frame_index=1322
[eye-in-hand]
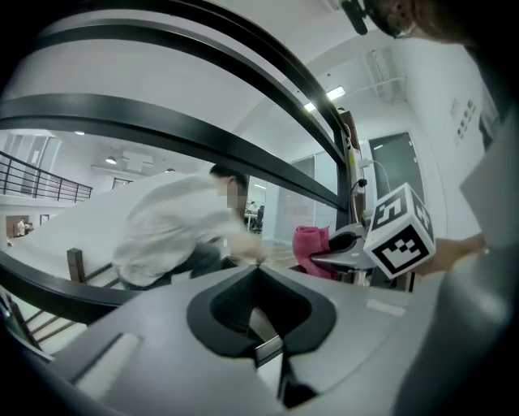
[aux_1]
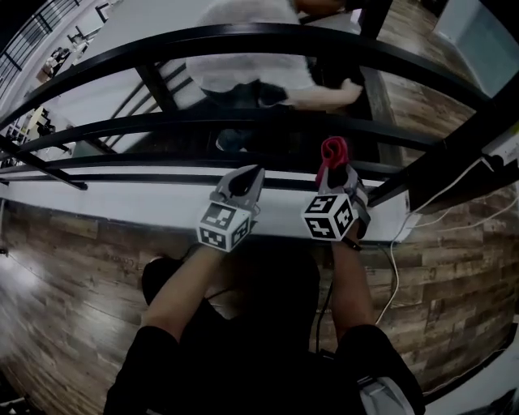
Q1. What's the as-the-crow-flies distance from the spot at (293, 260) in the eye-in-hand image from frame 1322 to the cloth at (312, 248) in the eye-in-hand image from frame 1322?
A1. 4.8 feet

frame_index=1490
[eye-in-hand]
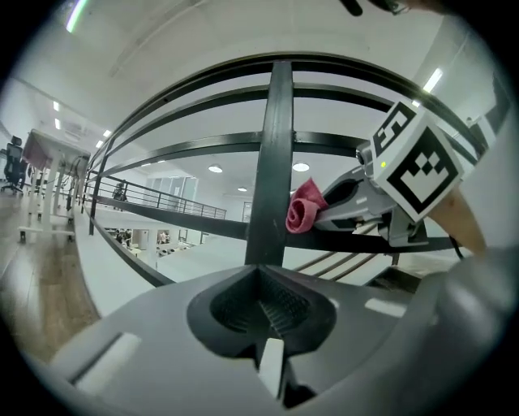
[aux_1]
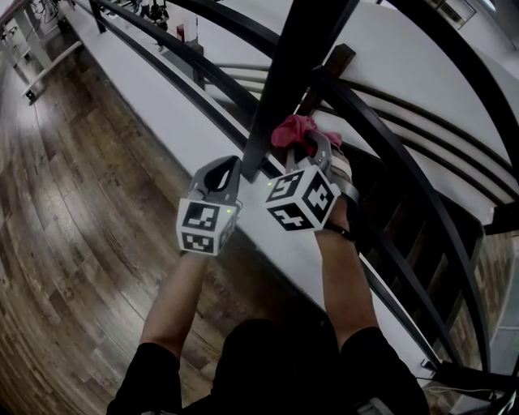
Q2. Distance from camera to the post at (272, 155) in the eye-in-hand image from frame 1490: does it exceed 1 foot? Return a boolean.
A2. false

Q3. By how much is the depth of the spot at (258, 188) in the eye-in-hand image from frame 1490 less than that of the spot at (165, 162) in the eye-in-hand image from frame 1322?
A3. 13.8 feet

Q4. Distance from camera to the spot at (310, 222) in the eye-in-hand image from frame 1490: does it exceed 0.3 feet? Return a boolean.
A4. true

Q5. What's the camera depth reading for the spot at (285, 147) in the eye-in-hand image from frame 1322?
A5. 10.8 feet

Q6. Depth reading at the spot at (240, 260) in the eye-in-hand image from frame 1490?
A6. 5.0 feet

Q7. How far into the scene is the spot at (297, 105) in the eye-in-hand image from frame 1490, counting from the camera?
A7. 7.9 feet

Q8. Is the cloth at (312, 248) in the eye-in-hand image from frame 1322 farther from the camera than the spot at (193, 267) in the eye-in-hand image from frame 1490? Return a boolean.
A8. false

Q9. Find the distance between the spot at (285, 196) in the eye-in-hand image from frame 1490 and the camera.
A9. 0.6 feet

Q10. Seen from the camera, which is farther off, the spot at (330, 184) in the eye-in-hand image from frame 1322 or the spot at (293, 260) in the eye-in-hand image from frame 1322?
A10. the spot at (330, 184) in the eye-in-hand image from frame 1322

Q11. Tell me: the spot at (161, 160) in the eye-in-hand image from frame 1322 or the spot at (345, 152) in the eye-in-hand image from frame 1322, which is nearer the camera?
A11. the spot at (345, 152) in the eye-in-hand image from frame 1322

